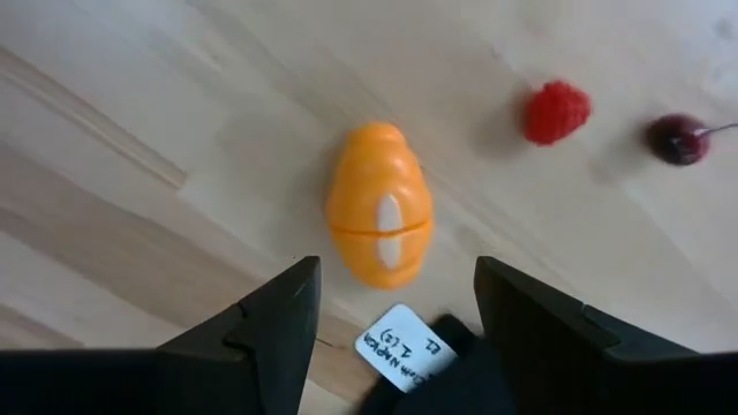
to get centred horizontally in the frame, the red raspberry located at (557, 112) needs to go left.
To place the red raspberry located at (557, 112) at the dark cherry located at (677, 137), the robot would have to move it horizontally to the right in the image.
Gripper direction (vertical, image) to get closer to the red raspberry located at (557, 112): up.
